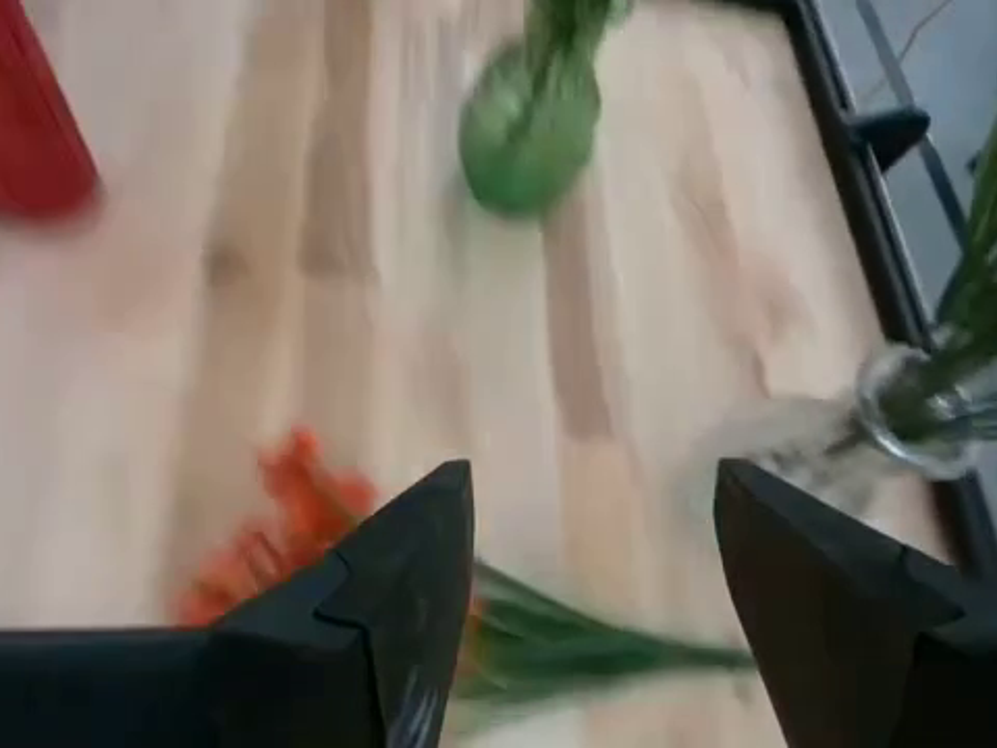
lateral correction for the orange spray at (275, 545): left
the orange spray at (275, 545) camera range: 11 inches
